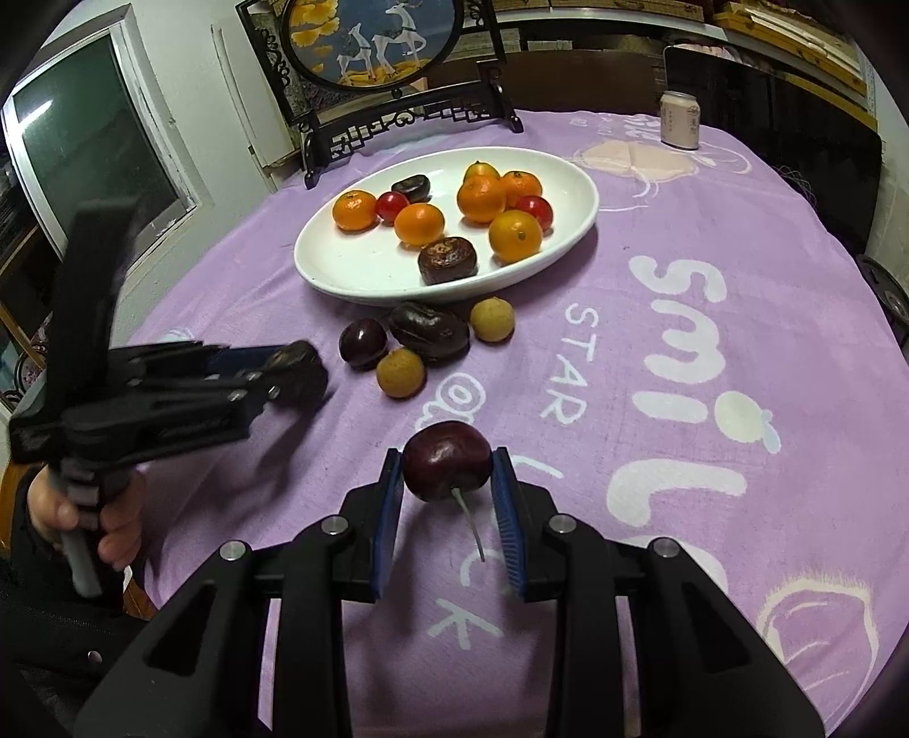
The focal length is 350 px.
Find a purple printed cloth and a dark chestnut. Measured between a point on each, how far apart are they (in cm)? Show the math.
Purple printed cloth: at (682, 340), depth ≈ 16.5 cm
Dark chestnut: at (429, 331), depth ≈ 17.9 cm
Gap across the image ≈ 14.1 cm
Depth gap = 17.9 - 16.5 = 1.4 cm
Straight-line distance = sqrt(gap across the image^2 + depth gap^2) = sqrt(14.1^2 + 1.4^2) = 14.2 cm
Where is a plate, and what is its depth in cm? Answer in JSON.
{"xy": [353, 266], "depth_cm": 26.9}
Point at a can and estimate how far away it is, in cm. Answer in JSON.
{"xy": [680, 120], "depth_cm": 32.1}
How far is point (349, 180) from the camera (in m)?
0.435
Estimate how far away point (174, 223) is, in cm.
96.8
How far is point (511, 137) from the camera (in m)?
0.456
